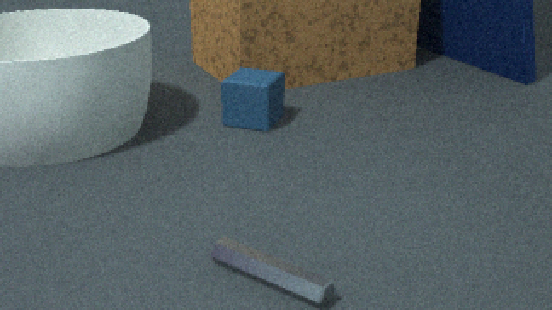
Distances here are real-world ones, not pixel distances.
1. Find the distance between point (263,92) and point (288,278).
11.0 centimeters
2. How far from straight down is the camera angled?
66°
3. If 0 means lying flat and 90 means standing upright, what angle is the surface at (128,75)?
87°
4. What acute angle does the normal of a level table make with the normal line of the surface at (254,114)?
90°
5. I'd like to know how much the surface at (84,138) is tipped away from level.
75°
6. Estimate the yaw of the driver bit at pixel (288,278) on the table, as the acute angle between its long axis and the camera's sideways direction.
34°
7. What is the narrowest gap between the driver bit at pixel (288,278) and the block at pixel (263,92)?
9.0 centimeters
